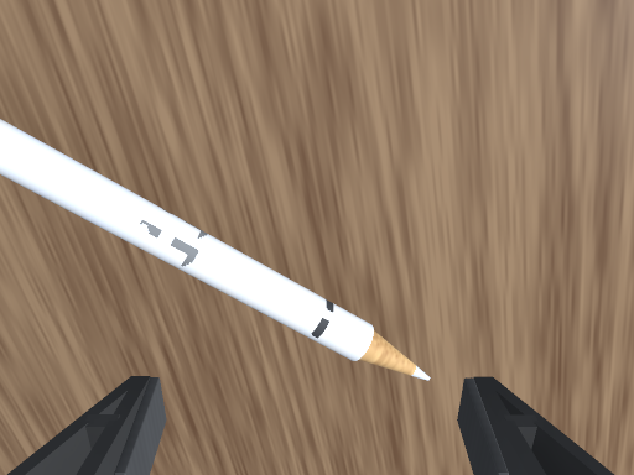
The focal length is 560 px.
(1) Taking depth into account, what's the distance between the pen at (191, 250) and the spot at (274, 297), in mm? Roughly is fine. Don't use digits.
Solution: Fifteen millimetres.
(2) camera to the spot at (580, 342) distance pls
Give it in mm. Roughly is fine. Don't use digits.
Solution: One hundred two millimetres.
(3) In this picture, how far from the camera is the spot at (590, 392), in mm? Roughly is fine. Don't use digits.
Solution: One hundred seven millimetres.
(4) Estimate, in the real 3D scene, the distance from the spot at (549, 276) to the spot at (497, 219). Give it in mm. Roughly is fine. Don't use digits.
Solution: Fifteen millimetres.
